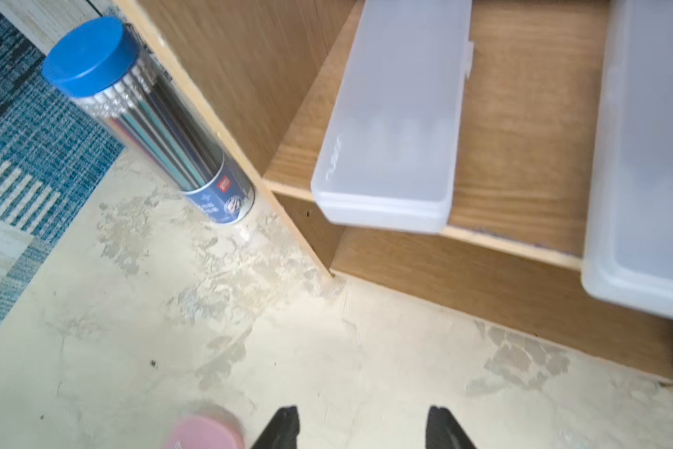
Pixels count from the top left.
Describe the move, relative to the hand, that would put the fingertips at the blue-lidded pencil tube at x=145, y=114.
18.6 centimeters to the left, 6.3 centimeters up, 22.3 centimeters forward
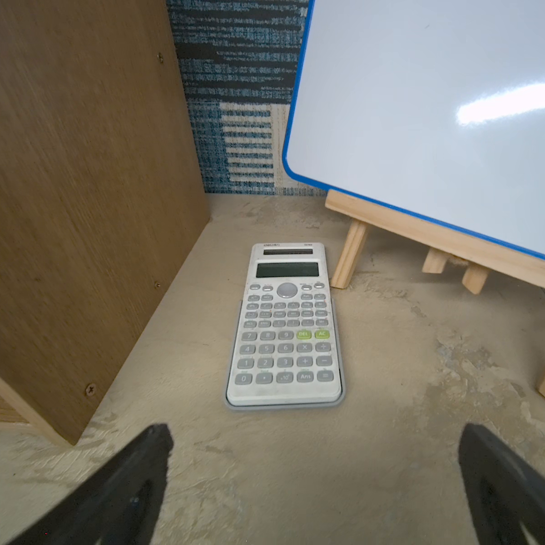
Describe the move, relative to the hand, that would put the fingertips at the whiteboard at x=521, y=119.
12.8 centimeters to the right, 8.2 centimeters up, 15.1 centimeters forward
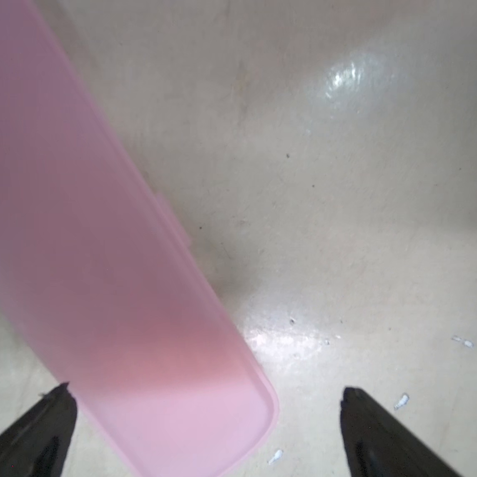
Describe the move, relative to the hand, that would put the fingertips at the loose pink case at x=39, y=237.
7.4 centimeters to the left, 3.6 centimeters up, 4.5 centimeters forward
